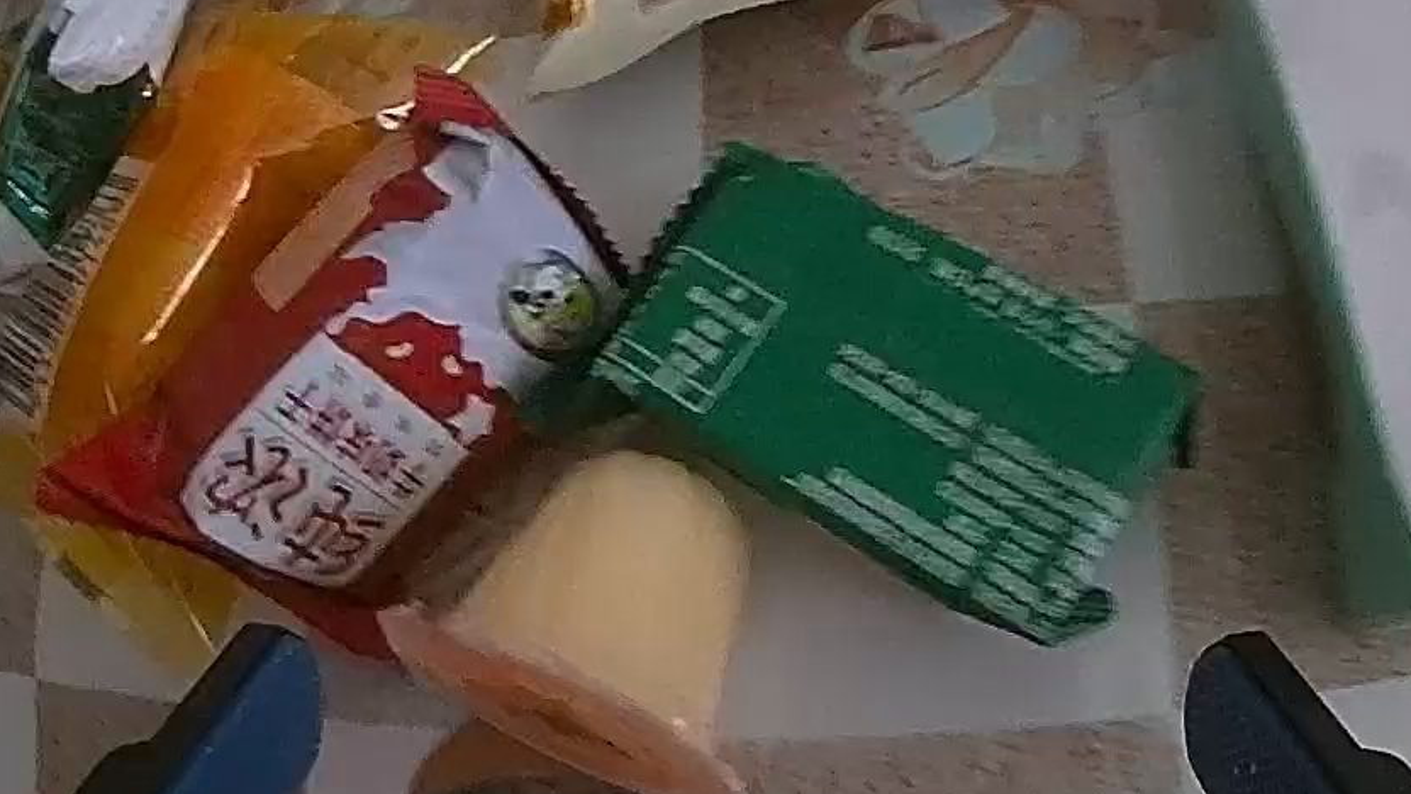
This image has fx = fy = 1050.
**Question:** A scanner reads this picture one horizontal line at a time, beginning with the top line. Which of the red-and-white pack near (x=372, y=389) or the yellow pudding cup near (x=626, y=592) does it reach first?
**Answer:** the red-and-white pack

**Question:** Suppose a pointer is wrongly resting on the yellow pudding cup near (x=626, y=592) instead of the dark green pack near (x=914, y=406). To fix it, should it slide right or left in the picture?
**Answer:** right

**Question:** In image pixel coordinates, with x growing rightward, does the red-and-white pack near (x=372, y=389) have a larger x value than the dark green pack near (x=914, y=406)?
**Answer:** no

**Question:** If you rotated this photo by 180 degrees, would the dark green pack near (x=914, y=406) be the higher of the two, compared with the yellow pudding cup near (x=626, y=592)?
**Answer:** no

